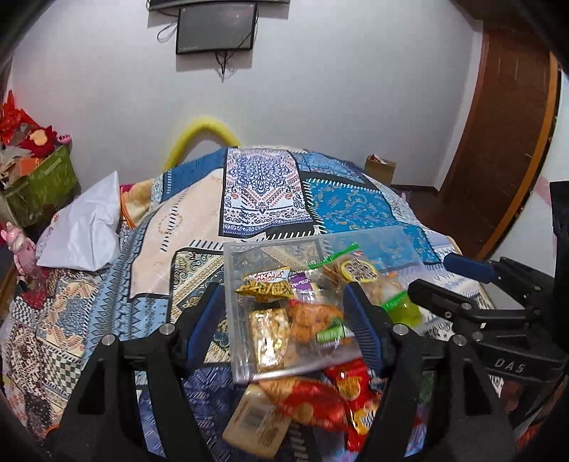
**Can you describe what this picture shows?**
Black gripper fingers reach toward a clear bin of colourful packets on a patchwork-patterned cover, with more packets lying in front of it and a white wall and brown door behind.

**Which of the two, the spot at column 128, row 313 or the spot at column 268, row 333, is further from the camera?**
The spot at column 128, row 313 is more distant.

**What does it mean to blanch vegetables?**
Boil them briefly, then cool them in ice water.

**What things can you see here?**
A clear bin, colourful packets, a patterned cover, a white bag-like item, a yellow arch, a brown door and black gripper parts.

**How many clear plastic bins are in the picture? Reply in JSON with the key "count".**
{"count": 1}

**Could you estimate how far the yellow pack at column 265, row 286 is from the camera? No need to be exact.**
Estimated at 0.24m.

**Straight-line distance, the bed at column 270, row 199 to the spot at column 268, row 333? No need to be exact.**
approx 0.27m

